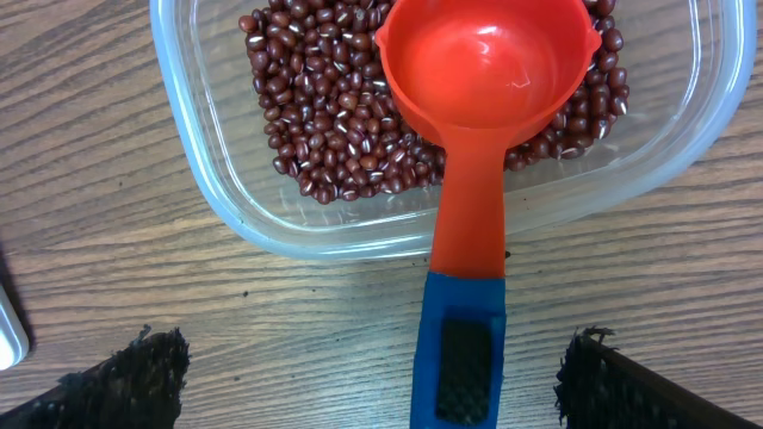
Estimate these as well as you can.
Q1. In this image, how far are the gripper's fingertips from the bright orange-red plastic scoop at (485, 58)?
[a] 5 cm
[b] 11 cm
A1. [b]

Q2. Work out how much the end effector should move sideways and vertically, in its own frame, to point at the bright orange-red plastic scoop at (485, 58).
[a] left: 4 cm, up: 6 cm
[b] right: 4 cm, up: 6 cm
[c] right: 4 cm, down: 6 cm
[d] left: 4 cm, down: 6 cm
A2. [b]

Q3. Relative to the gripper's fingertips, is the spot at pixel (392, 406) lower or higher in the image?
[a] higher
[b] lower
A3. [b]

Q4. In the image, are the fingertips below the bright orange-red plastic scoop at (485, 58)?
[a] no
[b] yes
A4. [b]

